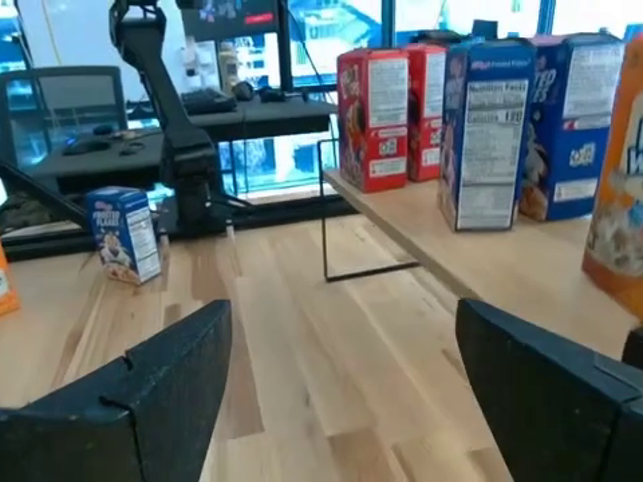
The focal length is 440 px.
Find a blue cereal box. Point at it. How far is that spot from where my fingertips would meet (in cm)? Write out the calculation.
Where the fingertips would meet: pixel (350, 315), depth ≈ 10.9 cm
Blue cereal box: pixel (119, 213), depth ≈ 54.8 cm
Forward = object depth - fingertip depth = 54.8 - 10.9 = 43.9 cm
Right of the fingertips ≈ -25.0 cm
Down from the fingertips ≈ -5.3 cm
Total distance = sqrt(forward^2 + right^2 + down^2) = sqrt(43.9^2 + (-25.0)^2 + (-5.3)^2) = 50.8 cm
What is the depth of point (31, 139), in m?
1.654
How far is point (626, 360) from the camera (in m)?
0.143
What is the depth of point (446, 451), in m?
0.314
